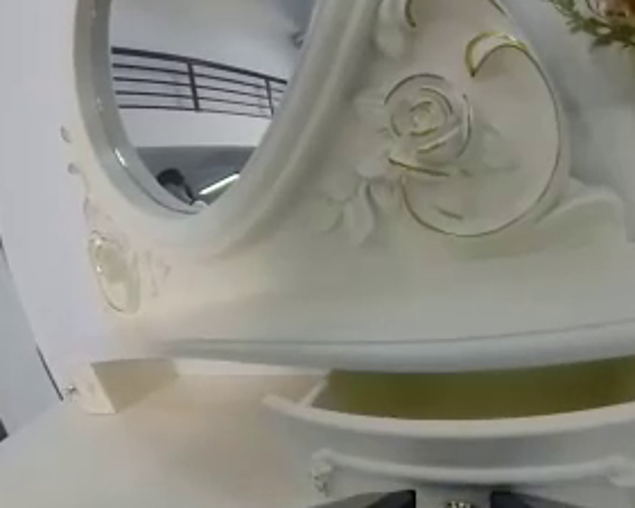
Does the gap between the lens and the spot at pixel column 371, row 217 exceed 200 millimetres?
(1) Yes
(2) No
(1)
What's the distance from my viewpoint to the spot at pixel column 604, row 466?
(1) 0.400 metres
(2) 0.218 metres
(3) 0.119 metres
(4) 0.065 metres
(4)
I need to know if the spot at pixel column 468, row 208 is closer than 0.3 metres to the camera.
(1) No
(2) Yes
(2)
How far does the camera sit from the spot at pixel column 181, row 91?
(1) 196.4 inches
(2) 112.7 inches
(1)
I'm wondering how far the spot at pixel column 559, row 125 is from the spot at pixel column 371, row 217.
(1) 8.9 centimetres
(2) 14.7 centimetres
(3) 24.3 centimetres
(2)
